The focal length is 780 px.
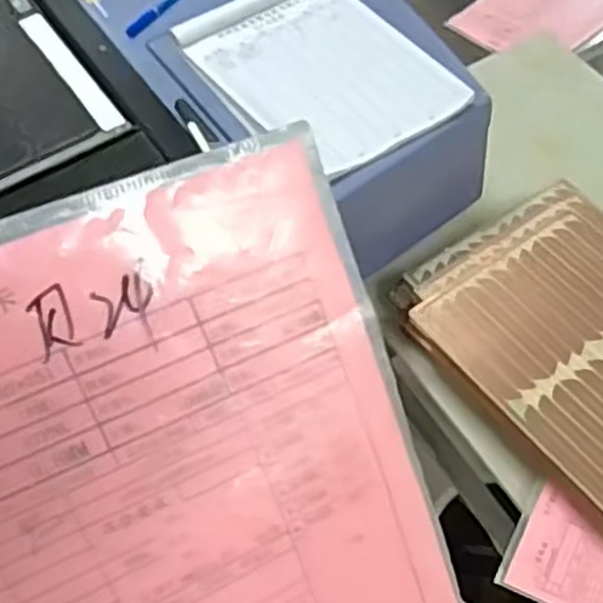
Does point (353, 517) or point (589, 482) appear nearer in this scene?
point (353, 517)

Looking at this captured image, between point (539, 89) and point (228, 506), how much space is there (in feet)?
3.702

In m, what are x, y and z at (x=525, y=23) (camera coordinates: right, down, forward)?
(0.411, -0.505, 1.457)

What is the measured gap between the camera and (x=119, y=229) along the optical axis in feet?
0.705

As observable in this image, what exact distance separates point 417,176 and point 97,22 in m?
0.468

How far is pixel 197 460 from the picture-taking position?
0.222m

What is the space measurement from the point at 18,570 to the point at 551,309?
763mm

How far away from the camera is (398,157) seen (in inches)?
33.63

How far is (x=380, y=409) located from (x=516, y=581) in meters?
0.601

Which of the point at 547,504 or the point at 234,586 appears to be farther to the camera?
the point at 547,504

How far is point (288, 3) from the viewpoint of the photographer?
3.325 ft

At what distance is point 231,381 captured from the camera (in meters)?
0.225

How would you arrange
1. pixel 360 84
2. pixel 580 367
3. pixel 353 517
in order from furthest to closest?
pixel 360 84
pixel 580 367
pixel 353 517

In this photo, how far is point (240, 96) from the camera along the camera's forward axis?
0.925 meters

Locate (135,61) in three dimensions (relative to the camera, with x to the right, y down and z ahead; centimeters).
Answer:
(-19.9, -28.7, 99.1)

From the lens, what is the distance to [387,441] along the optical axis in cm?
24.2

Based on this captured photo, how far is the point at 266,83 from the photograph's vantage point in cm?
93.6

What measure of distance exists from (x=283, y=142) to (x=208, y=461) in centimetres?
9.3

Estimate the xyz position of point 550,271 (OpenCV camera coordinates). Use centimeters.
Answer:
(29.3, -3.5, 91.2)

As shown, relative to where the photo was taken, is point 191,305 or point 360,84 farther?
point 360,84

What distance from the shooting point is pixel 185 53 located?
96.4 centimetres

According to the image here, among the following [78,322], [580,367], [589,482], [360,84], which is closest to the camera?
[78,322]

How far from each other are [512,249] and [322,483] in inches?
29.63
